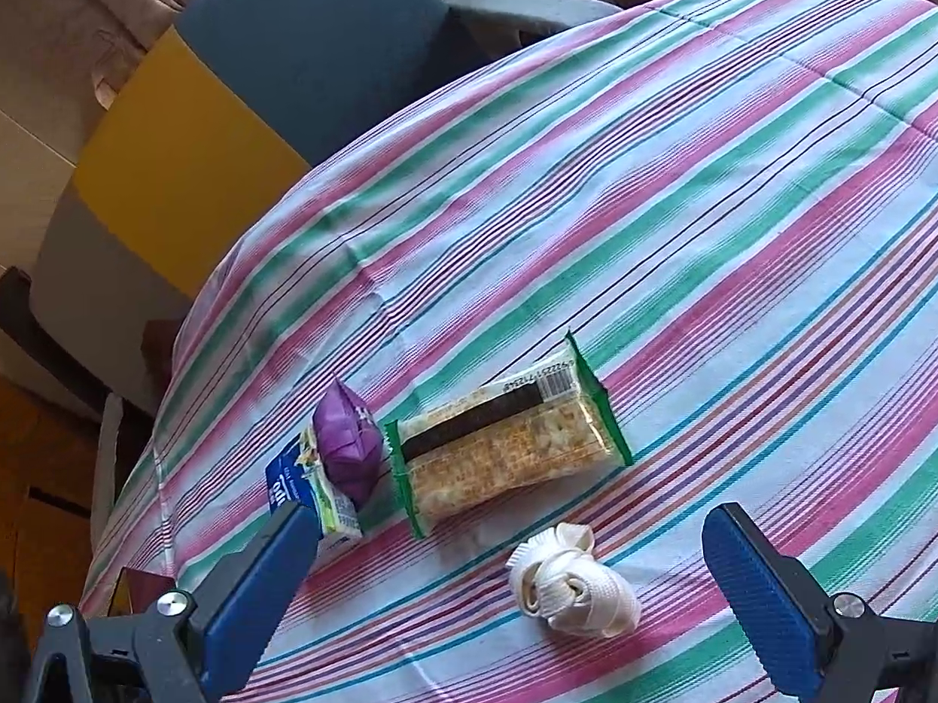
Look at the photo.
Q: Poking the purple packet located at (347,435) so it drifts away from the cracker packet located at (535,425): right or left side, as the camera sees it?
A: right
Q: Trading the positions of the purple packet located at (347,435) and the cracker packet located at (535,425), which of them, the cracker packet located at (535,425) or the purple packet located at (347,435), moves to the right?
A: the purple packet
